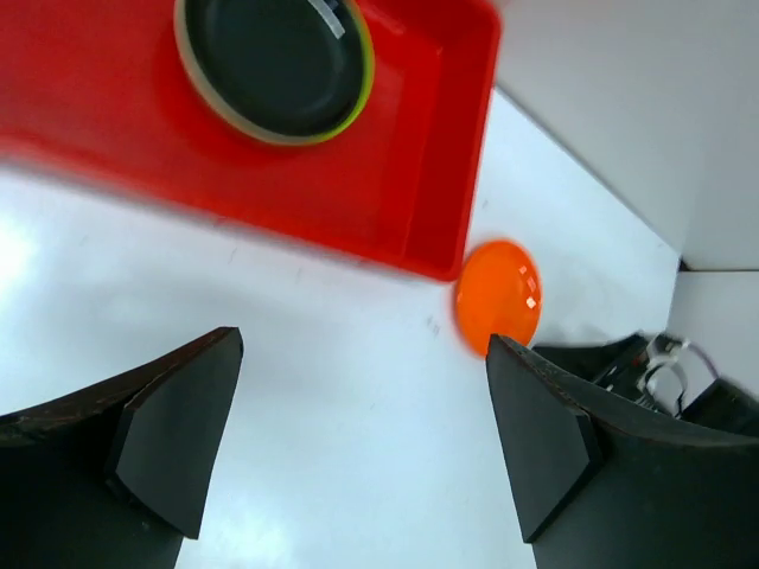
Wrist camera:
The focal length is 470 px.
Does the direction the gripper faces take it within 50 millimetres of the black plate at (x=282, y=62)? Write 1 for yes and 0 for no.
0
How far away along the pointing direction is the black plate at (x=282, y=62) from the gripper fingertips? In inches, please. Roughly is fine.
About 11 inches.
